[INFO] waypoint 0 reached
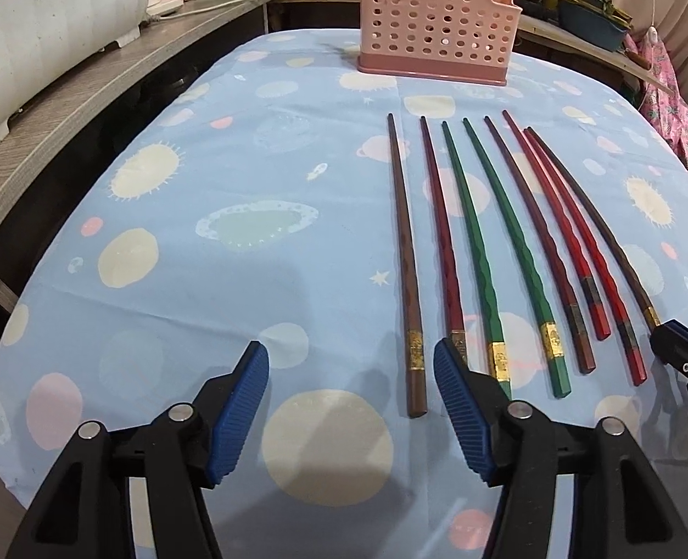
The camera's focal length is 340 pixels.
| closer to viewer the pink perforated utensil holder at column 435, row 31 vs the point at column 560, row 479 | the point at column 560, row 479 |
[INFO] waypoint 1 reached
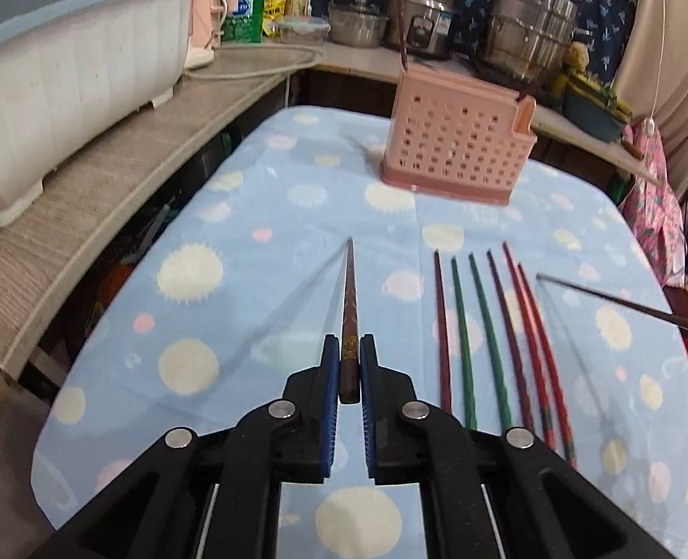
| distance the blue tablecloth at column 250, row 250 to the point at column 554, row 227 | 399 mm |
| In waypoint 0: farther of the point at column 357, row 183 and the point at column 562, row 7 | the point at column 562, row 7 |
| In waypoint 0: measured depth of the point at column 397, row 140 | 244 mm |
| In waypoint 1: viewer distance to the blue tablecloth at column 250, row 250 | 309 mm |
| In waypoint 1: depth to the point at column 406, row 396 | 87 mm |
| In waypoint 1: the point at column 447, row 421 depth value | 71 mm |
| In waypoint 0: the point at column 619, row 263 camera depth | 177 mm |
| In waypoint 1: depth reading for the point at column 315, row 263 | 310 mm |
